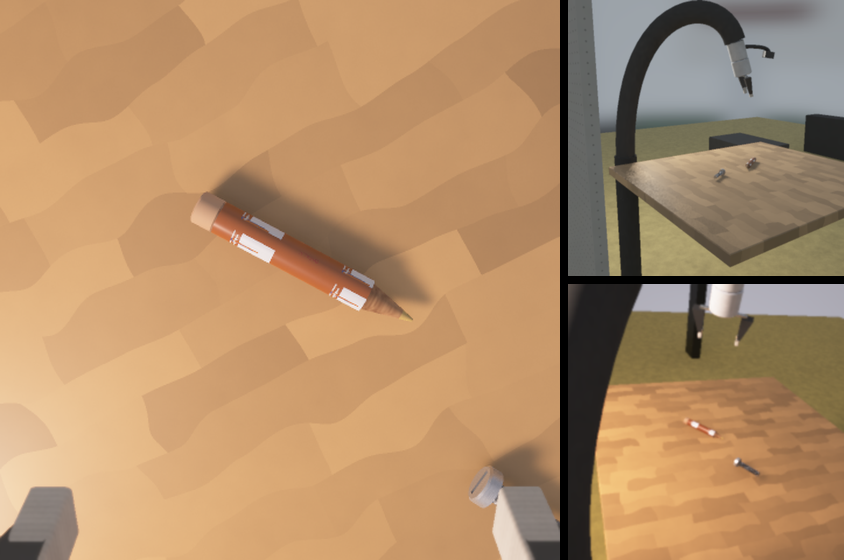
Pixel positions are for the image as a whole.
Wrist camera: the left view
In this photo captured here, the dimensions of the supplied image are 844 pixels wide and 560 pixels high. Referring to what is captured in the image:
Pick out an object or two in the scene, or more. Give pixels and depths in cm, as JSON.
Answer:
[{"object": "marker", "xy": [293, 257], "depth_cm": 38.3}]

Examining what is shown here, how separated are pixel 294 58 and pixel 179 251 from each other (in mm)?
125

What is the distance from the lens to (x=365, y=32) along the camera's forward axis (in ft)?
1.251

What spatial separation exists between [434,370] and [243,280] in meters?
0.121

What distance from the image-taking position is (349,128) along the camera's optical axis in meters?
0.389

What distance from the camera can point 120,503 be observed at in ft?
1.418

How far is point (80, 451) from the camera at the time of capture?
0.429 metres

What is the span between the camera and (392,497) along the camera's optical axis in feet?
1.369

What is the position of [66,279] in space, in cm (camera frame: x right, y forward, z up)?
(-12.4, 41.5, 0.0)

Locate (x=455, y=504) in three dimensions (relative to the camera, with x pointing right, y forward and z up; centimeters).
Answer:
(10.3, 41.5, -13.2)

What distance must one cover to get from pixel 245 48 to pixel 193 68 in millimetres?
31

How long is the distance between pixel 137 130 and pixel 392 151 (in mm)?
143

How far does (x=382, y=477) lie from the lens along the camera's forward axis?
416 millimetres

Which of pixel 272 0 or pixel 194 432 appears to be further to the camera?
pixel 194 432

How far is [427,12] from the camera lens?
0.377 m

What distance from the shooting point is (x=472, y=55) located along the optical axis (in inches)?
14.90
